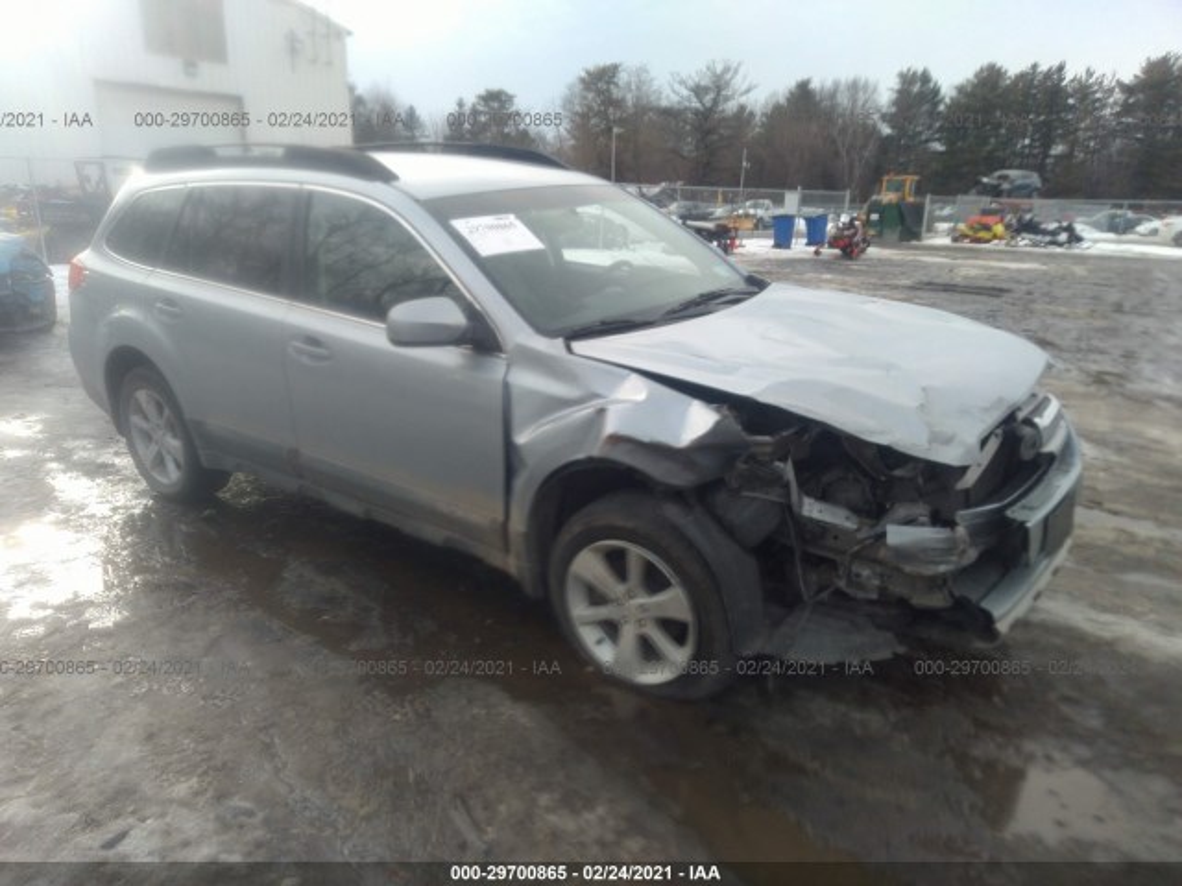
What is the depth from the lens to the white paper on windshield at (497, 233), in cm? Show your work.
Edge pixels: (450, 222), (545, 247)
Physical span parallel to the image plane ≈ 39.4 cm
Span in the image = √((545 - 450)² + (247 - 222)²) = 98 px
Focal length ≈ 820 px
Depth = focal length · physical span / span in the image = 820 · 39.4 / 98 = 329.7 cm
